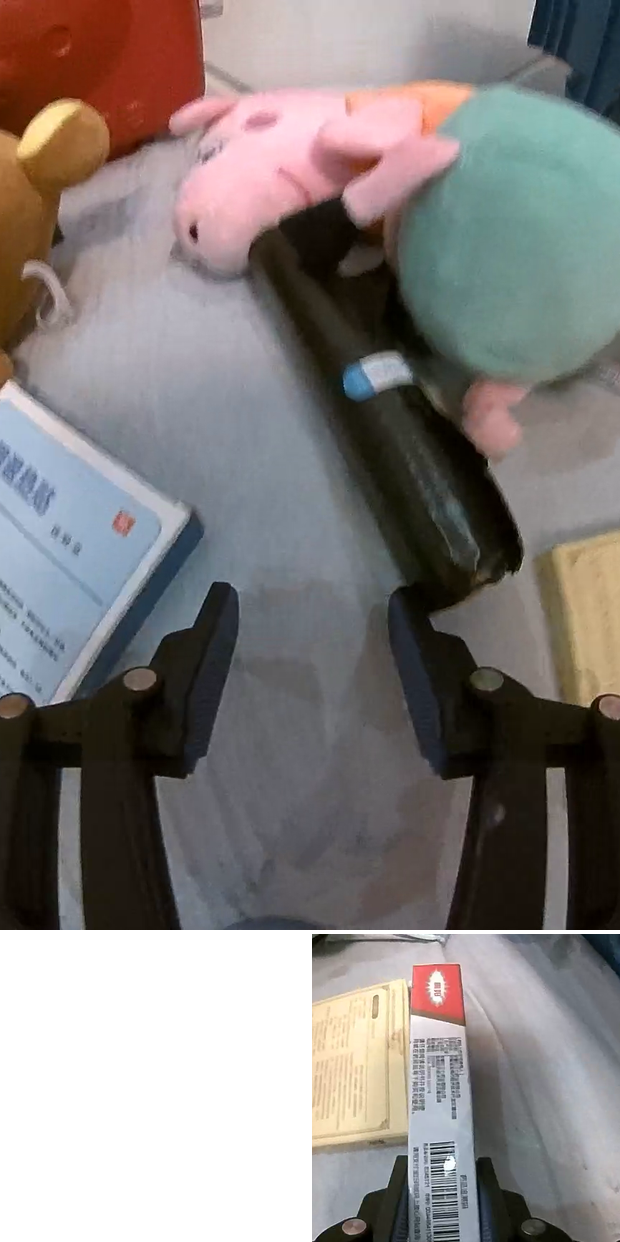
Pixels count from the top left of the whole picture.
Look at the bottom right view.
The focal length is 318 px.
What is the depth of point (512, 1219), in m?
0.08
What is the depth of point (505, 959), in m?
0.19
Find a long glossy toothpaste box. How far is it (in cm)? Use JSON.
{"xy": [443, 1093], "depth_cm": 11.5}
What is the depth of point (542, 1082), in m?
0.15
